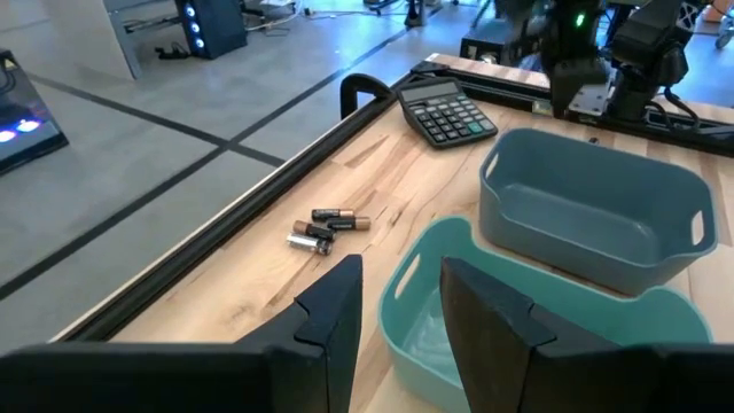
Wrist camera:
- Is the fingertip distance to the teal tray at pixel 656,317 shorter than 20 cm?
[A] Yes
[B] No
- B
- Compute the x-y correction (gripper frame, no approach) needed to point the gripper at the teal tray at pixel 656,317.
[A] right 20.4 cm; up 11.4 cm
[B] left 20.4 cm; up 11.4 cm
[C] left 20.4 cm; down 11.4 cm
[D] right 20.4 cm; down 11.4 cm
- D
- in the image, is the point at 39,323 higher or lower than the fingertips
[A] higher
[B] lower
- B
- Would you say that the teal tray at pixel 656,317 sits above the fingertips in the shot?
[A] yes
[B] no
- B
